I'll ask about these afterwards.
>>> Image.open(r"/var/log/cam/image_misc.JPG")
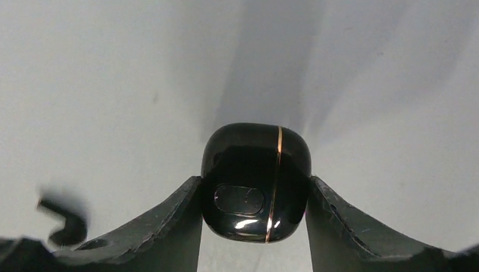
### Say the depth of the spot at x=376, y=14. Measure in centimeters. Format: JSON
{"answer_cm": 14.3}

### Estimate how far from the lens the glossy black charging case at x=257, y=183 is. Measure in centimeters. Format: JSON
{"answer_cm": 12.2}

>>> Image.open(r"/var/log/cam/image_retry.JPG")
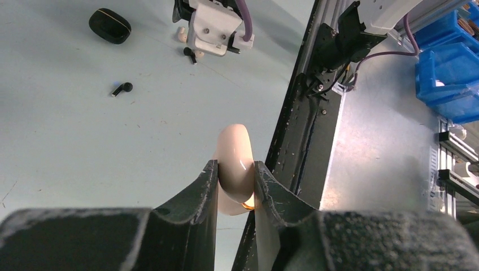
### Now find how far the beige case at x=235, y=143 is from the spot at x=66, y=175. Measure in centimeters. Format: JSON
{"answer_cm": 28.4}

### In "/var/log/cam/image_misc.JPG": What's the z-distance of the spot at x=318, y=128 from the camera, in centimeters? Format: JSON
{"answer_cm": 16.0}

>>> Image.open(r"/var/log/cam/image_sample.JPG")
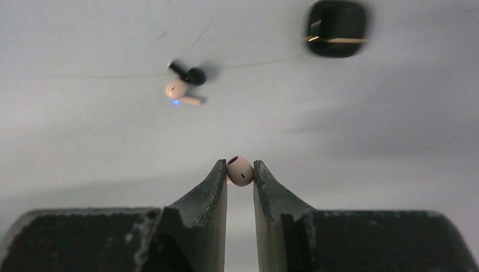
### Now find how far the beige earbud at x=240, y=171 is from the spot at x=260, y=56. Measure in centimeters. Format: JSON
{"answer_cm": 11.4}

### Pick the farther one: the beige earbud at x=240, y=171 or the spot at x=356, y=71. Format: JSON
{"answer": "spot at x=356, y=71"}

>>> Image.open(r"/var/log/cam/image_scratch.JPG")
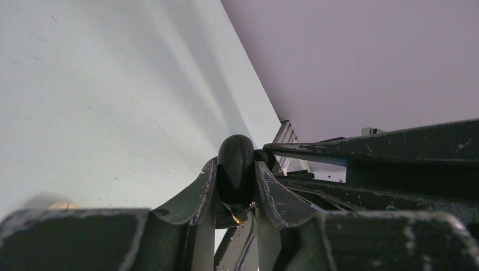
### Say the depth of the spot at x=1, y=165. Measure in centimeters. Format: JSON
{"answer_cm": 25.9}

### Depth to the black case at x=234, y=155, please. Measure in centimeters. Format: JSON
{"answer_cm": 14.5}

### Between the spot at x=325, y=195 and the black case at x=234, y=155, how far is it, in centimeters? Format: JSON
{"answer_cm": 6.4}

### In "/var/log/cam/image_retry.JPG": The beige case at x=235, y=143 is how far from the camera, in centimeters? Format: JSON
{"answer_cm": 14.6}

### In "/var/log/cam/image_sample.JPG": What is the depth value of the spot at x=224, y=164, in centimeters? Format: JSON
{"answer_cm": 13.0}

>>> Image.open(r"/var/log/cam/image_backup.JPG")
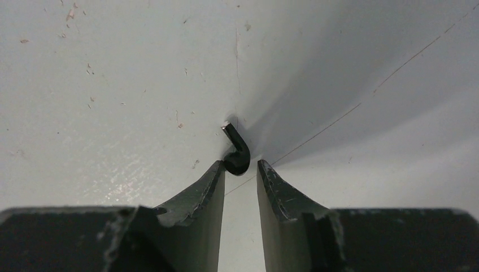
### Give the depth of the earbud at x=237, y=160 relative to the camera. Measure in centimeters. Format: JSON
{"answer_cm": 14.8}

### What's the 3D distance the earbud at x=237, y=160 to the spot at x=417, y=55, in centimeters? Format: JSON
{"answer_cm": 11.2}

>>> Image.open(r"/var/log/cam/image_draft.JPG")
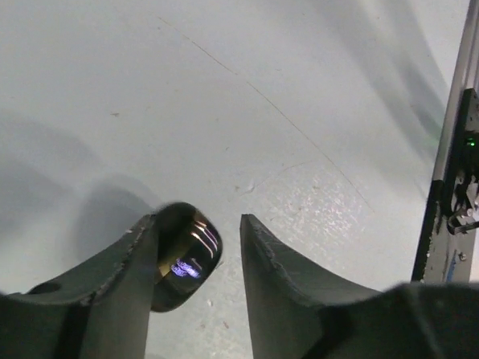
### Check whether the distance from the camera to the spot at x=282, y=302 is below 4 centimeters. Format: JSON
{"answer": false}

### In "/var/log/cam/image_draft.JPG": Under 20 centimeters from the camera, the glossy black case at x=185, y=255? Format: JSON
{"answer": true}

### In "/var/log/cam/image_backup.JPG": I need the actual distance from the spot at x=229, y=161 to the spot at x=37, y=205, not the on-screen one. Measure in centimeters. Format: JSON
{"answer_cm": 14.0}

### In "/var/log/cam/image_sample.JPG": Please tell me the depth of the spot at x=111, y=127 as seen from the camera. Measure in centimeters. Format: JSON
{"answer_cm": 21.3}

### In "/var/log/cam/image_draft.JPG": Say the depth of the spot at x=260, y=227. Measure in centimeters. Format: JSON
{"answer_cm": 13.2}

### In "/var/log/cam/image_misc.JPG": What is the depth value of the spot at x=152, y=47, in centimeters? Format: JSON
{"answer_cm": 15.0}

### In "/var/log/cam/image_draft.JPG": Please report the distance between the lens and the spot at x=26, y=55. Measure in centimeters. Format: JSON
{"answer_cm": 14.4}

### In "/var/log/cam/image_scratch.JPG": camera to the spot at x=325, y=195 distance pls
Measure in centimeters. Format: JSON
{"answer_cm": 15.5}

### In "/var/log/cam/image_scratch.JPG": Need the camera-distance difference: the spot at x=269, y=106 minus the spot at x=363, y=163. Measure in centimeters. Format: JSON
{"answer_cm": 66.0}

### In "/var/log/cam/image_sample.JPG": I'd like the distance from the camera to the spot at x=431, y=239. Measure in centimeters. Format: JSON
{"answer_cm": 3.2}

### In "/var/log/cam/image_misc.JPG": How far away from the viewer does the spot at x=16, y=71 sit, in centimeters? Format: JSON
{"answer_cm": 15.4}

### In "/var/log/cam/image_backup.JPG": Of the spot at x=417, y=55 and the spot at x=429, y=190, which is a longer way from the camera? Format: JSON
{"answer": "spot at x=429, y=190"}

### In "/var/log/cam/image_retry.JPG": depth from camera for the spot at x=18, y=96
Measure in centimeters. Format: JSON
{"answer_cm": 31.1}

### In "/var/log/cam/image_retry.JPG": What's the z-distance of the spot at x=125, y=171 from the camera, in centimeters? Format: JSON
{"answer_cm": 34.4}

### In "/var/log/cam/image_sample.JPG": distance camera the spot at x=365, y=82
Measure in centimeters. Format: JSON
{"answer_cm": 24.2}

